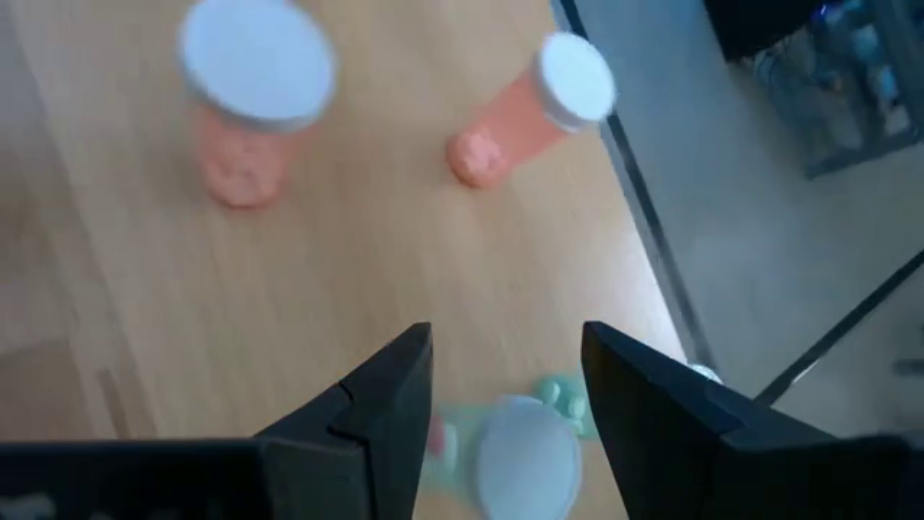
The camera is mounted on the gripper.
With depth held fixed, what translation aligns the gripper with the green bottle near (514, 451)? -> 2 millimetres to the left / 15 millimetres down
